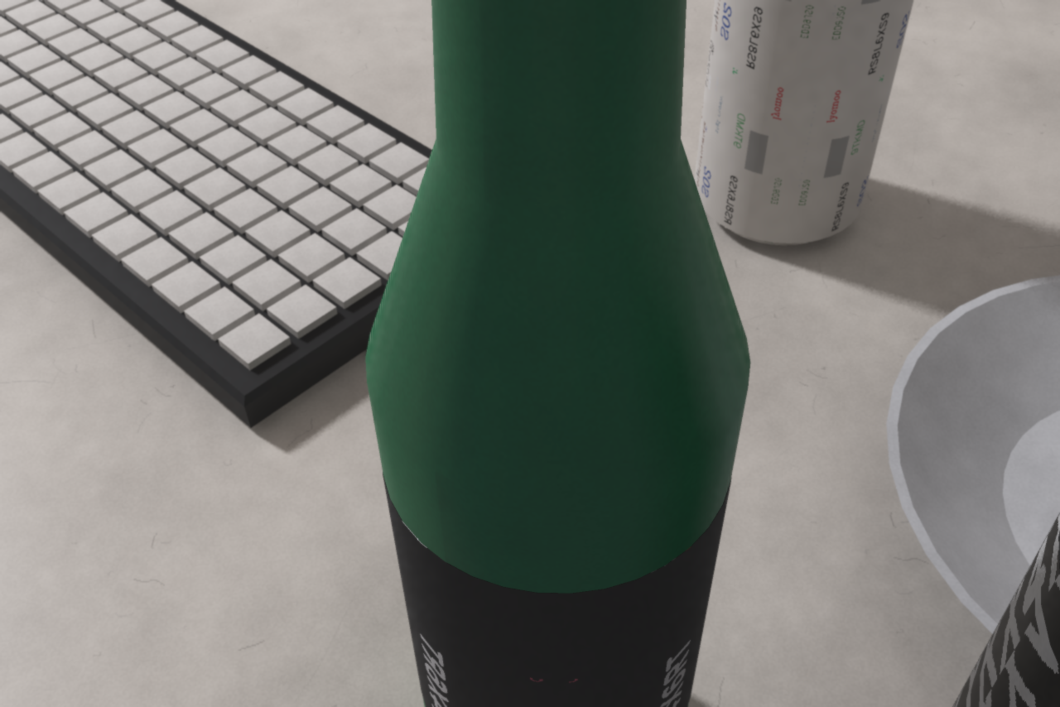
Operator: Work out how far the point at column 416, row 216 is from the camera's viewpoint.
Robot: Looks like 149 mm.
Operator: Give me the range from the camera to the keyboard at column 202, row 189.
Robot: Looks like 402 mm.
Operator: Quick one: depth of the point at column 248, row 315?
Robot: Depth: 357 mm.
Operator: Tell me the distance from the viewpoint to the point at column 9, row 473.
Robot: I'd say 332 mm.
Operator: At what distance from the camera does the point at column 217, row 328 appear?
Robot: Its depth is about 351 mm.
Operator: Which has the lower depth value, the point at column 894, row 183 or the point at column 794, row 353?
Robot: Should be the point at column 794, row 353.
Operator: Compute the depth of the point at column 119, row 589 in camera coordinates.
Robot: It's about 303 mm away.
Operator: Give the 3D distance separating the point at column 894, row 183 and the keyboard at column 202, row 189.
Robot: Around 263 mm.
